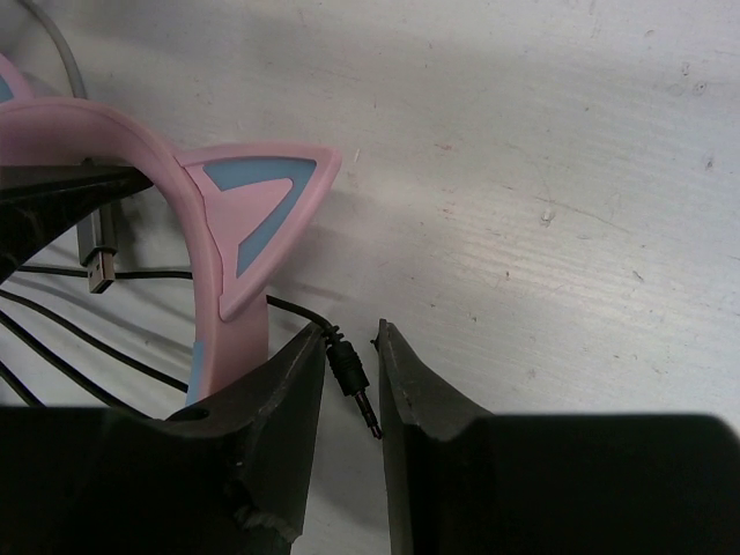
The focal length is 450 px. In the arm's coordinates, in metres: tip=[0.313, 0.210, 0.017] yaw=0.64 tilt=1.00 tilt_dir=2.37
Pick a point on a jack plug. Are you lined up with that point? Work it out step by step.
Jack plug: pixel (355, 387)
Where the gripper would land if it went straight down: (355, 334)
Error right in the image ≈ 0.002 m
Error up in the image ≈ -0.018 m
Image right, in the arm's axes = (cos(yaw), sin(yaw)) = (cos(0.64), sin(0.64)) = (0.802, 0.597)
Image up, in the arm's axes = (-sin(yaw), cos(yaw)) = (-0.597, 0.802)
Move = error right × image right + error up × image up = 0.002 × (0.802, 0.597) + (-0.018) × (-0.597, 0.802) = (0.012, -0.013) m
Goal = tip + move = (0.313, 0.210) + (0.012, -0.013) = (0.325, 0.197) m
Length of the move = √(0.012² + (-0.013)²) = 0.018 m
Lined up (within 0.02 m)? 0.018 < 0.02, so yes
